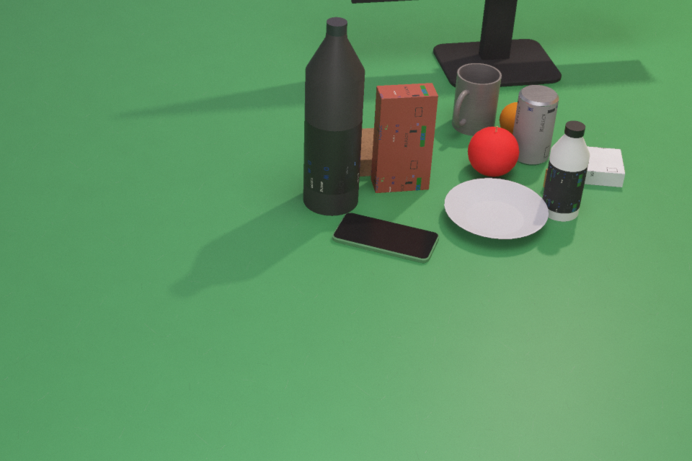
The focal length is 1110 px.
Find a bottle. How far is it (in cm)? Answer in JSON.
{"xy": [333, 124], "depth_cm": 162.8}
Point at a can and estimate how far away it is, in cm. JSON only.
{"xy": [535, 123], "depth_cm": 181.2}
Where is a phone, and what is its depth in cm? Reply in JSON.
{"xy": [386, 238], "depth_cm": 167.4}
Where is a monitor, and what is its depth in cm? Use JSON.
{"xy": [497, 50], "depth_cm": 213.2}
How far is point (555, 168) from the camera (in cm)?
169.4
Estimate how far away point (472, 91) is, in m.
1.88
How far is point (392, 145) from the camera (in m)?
1.73
